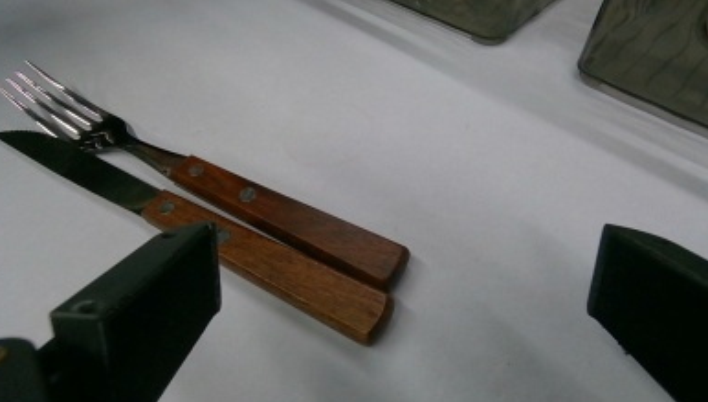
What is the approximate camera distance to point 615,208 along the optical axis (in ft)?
0.44

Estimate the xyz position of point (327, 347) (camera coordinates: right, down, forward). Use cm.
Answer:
(-0.8, 4.3, 11.7)

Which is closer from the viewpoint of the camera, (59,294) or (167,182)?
(59,294)

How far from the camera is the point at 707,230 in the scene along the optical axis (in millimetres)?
126

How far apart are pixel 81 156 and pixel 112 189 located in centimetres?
2.8

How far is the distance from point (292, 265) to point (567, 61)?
0.517 ft

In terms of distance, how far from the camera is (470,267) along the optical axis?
0.418ft

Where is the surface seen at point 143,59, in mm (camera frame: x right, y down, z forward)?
(-116, -78, 222)

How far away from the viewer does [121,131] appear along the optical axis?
18.3cm

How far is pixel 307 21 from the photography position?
0.23 m

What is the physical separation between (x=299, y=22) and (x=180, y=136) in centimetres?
9.8

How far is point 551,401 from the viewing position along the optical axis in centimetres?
10.2

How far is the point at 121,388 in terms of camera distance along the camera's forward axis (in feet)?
0.18

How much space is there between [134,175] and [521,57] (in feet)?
0.60

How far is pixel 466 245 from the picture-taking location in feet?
0.43

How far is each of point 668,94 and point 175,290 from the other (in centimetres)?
18.6

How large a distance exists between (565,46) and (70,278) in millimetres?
232

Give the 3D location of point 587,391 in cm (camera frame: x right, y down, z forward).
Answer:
(6.2, 5.0, 10.3)

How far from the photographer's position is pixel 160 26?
9.51 inches

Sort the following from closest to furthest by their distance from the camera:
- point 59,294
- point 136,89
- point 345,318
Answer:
point 345,318, point 59,294, point 136,89

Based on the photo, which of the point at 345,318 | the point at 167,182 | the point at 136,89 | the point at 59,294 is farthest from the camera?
the point at 136,89

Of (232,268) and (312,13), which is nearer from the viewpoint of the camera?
(232,268)
